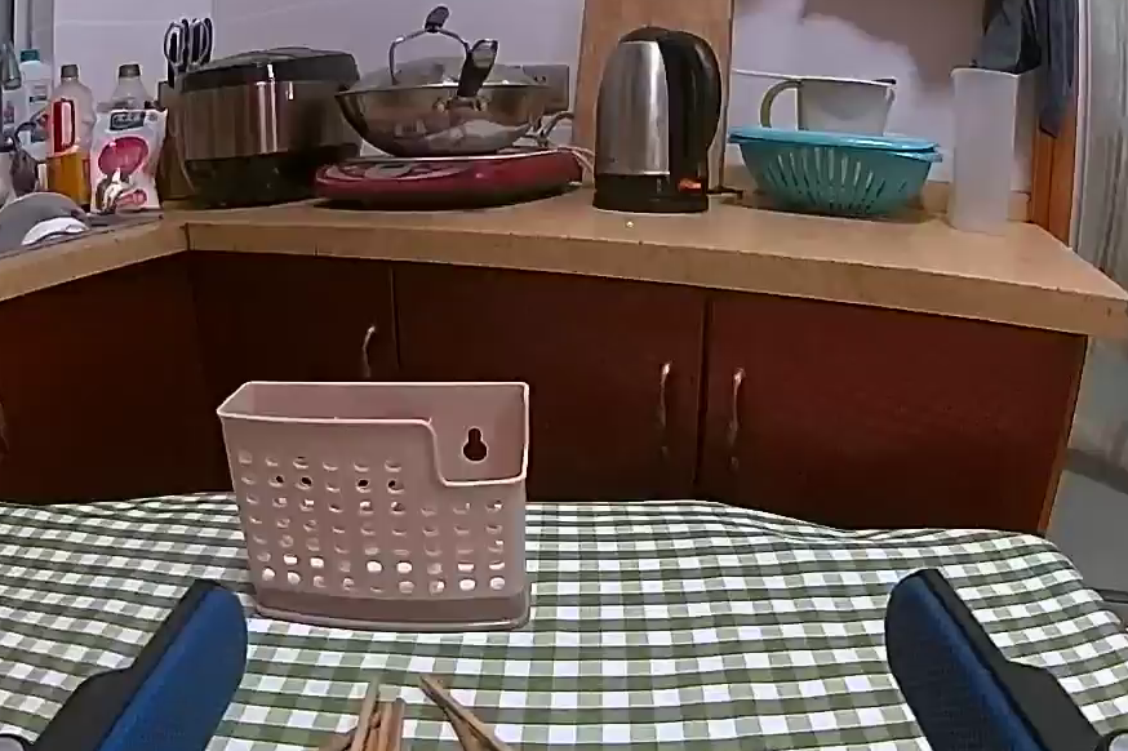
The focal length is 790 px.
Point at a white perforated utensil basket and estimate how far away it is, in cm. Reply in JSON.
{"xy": [380, 496], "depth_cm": 45.0}
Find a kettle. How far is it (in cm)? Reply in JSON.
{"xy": [660, 88], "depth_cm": 91.8}
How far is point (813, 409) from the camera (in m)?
0.743
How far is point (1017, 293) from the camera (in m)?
0.616
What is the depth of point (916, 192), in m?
0.967
